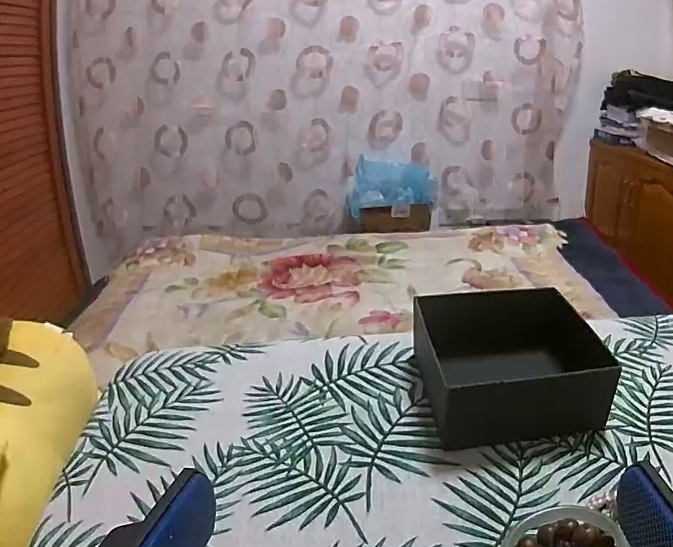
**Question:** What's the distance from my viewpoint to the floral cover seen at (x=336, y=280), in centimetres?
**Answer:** 129.0 cm

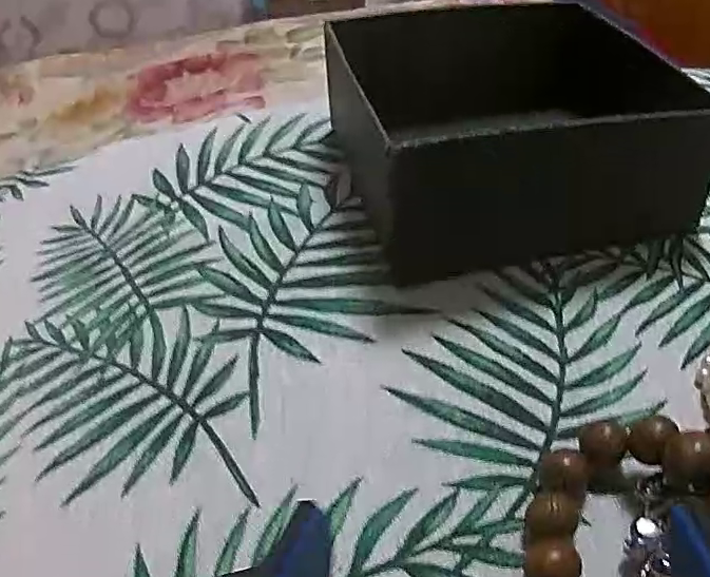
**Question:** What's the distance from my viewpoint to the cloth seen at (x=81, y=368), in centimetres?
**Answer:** 21.2 cm

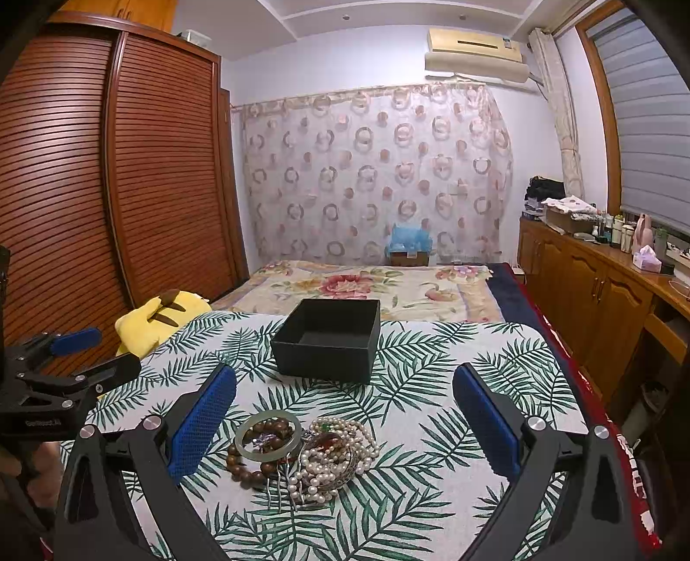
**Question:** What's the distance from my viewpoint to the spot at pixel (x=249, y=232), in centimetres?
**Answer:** 242.3 cm

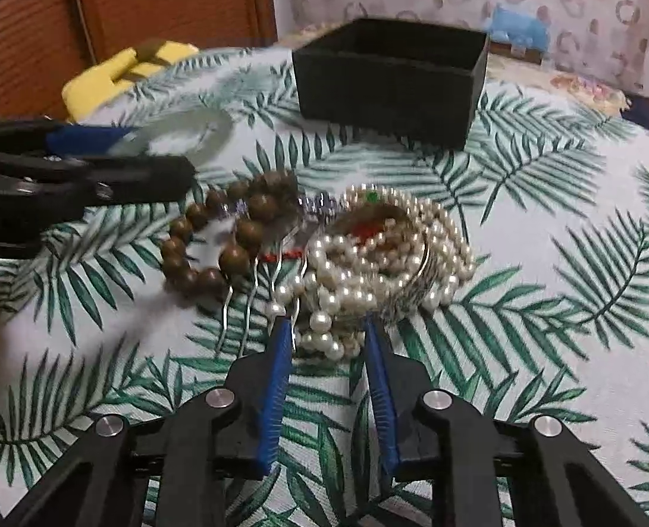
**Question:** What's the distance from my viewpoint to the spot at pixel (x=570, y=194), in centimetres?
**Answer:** 19.2 cm

